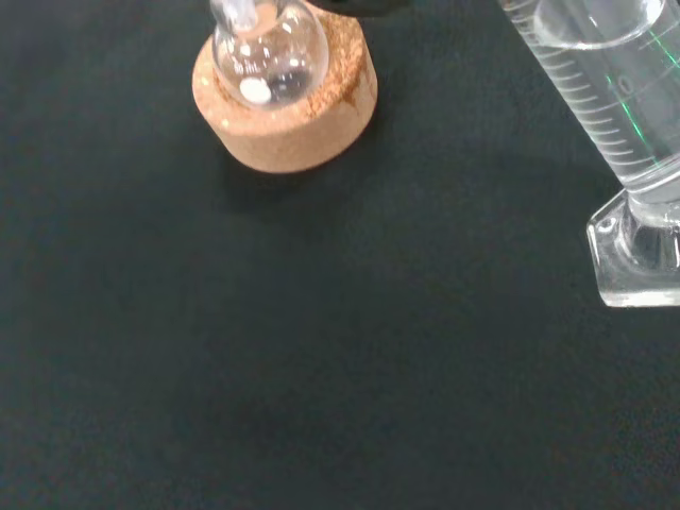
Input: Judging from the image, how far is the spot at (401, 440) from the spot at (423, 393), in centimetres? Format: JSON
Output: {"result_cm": 1.8}
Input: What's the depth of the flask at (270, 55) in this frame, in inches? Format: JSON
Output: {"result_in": 10.1}
